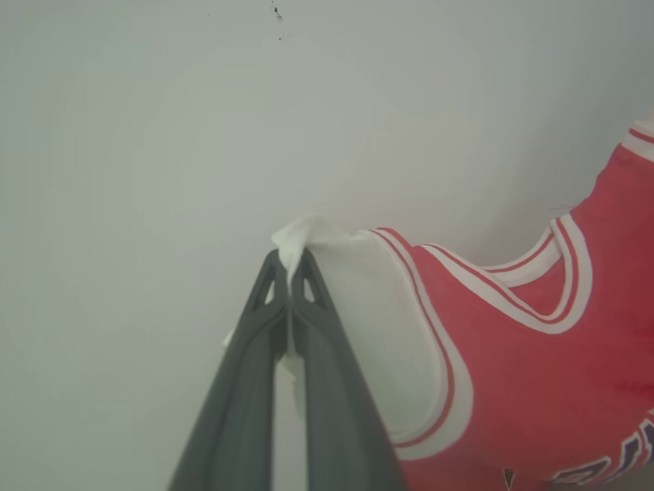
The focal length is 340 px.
| depth diff the spot at 98,475 - the spot at 142,245 (millimeters) | 70 |
| the spot at 50,341 depth value (millimeters) | 300 |
| camera depth of the spot at 222,288 (millimeters) | 324 |
| depth of the spot at 71,437 (millimeters) | 338 |
| sensor-to-spot at 191,361 distance (millimeters) | 342 |
| the spot at 129,305 camera depth (millimeters) | 307 |
